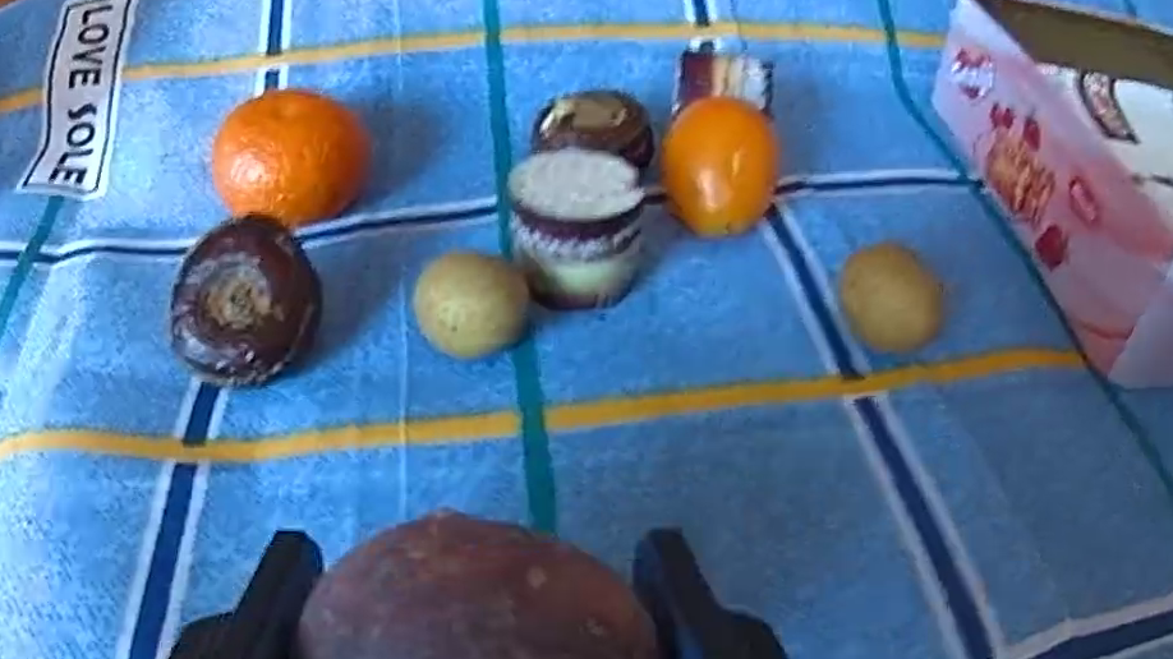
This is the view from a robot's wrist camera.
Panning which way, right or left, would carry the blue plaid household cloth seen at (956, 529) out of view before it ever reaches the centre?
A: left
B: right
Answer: A
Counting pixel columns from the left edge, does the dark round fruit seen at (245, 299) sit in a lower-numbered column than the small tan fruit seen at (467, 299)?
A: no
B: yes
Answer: B
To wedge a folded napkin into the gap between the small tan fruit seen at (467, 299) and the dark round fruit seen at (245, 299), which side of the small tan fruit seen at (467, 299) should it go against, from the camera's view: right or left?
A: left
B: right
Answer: A
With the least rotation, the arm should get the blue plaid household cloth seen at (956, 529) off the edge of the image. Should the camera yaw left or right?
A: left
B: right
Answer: A
